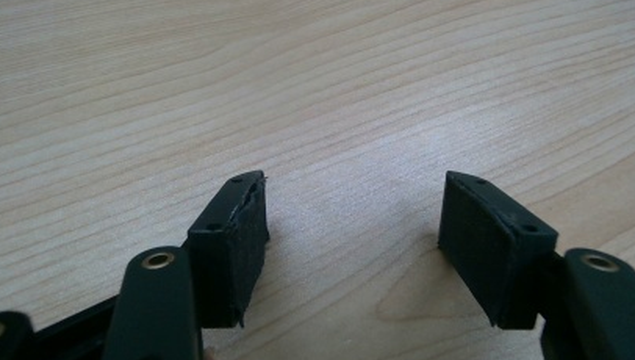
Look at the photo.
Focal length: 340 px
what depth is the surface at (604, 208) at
Roughly 0.112 m.
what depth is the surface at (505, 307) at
Roughly 0.070 m.
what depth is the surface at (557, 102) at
Roughly 0.136 m.
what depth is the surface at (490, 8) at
Roughly 0.168 m.
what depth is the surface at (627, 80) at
Roughly 0.141 m.
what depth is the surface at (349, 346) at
Roughly 0.093 m.
